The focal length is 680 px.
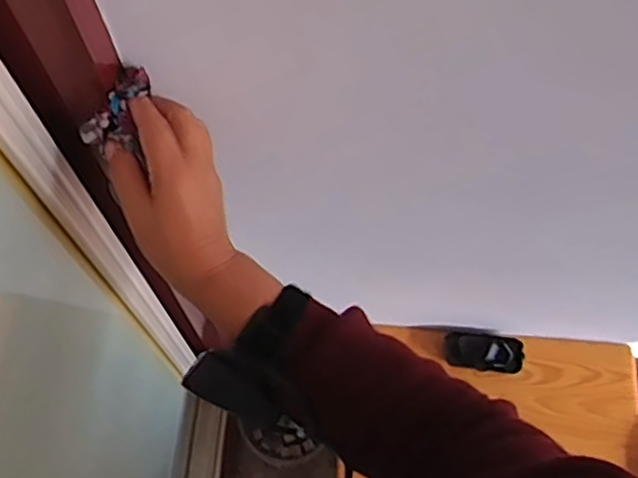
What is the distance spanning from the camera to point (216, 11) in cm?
71.4

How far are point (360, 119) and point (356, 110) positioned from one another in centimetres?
1.2

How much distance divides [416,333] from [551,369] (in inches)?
7.93

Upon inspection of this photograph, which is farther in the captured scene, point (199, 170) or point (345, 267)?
point (345, 267)

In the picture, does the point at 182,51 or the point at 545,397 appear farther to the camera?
the point at 545,397

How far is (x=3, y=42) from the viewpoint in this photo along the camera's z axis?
16.04 inches

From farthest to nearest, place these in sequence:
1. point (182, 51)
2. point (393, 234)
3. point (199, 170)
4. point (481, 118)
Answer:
point (393, 234) → point (182, 51) → point (481, 118) → point (199, 170)

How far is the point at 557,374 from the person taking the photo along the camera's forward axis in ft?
3.32

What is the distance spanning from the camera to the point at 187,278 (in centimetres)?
47.3

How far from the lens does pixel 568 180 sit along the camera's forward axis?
0.73m

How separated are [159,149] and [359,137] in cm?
36.7

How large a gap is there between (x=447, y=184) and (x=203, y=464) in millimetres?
732

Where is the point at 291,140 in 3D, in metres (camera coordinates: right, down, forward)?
(-0.034, -0.120, 0.831)

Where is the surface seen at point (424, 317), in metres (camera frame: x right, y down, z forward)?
(0.154, 0.115, 1.007)

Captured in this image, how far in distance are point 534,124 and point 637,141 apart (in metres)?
0.09

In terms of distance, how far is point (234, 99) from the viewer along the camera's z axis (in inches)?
31.81

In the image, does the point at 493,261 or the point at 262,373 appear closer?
the point at 262,373

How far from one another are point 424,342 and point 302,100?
42.8cm

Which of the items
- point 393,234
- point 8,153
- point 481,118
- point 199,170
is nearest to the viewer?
point 8,153

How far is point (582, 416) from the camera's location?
98.2cm

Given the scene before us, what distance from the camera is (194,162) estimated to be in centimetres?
47.9

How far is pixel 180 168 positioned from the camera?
0.47m

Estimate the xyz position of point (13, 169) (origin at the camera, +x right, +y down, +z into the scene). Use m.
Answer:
(-0.209, -0.048, 0.459)
